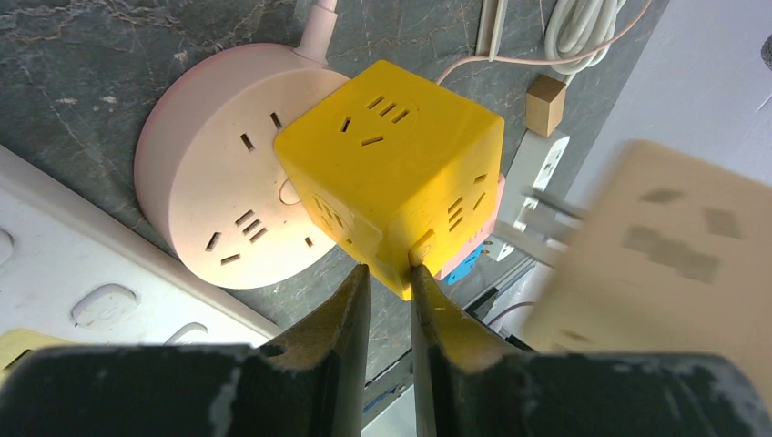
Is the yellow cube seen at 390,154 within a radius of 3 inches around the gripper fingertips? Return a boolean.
True
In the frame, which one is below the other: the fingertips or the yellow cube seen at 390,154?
The fingertips
